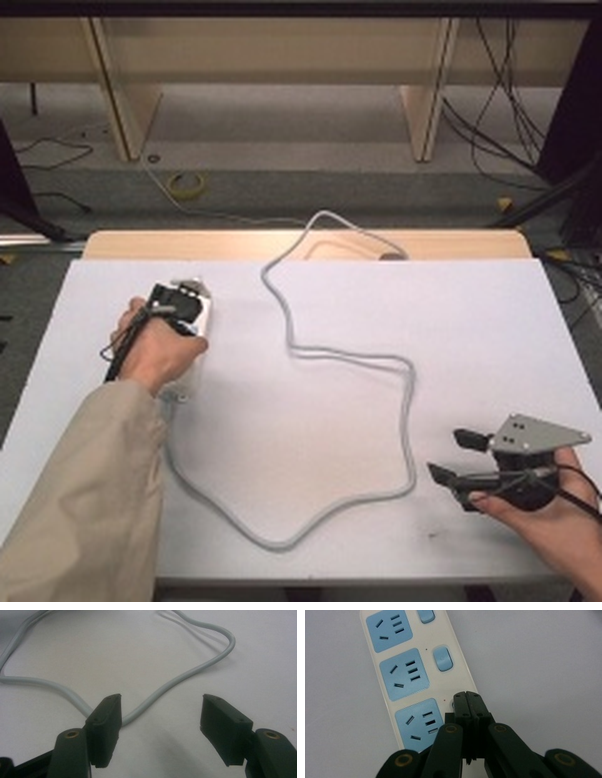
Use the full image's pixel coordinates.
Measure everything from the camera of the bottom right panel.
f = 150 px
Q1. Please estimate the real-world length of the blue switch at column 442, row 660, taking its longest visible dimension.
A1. 1.9 cm

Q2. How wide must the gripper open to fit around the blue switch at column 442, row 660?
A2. 1.2 cm

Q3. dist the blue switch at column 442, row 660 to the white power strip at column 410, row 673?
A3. 2.8 cm

